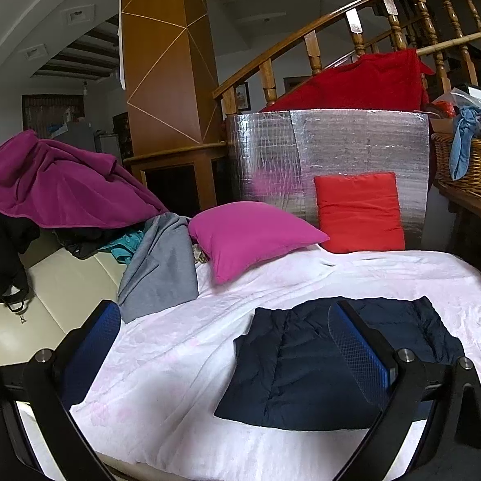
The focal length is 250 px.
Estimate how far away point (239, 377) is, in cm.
39.4
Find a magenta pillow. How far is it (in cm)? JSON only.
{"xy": [251, 237], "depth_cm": 76.6}
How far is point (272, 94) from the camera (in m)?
1.116
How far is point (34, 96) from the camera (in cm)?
295.6
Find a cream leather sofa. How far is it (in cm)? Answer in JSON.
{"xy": [15, 321], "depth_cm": 42.8}
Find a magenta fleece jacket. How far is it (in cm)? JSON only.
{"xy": [60, 184], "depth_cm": 59.9}
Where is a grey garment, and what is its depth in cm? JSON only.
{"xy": [162, 269], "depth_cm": 80.4}
